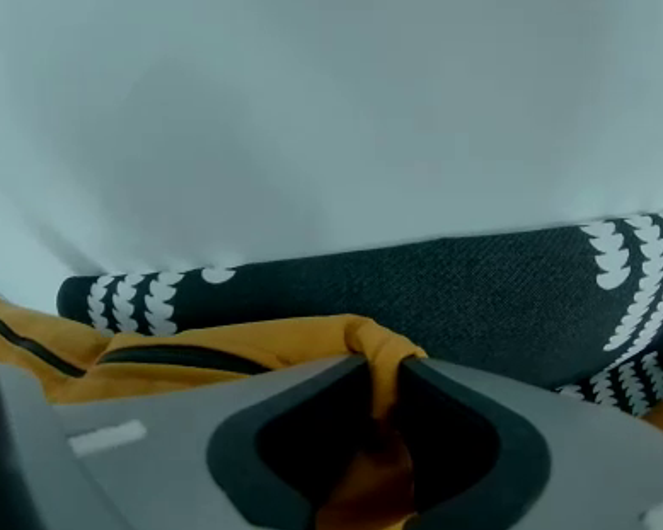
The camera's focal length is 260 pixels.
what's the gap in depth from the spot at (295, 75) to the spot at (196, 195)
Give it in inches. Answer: 3.1
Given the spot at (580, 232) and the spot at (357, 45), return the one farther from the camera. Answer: spot at (580, 232)
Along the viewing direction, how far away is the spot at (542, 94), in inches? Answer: 4.7
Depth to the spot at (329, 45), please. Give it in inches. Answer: 4.9
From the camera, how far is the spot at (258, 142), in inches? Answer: 7.0
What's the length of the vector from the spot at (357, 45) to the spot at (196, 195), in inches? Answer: 7.0
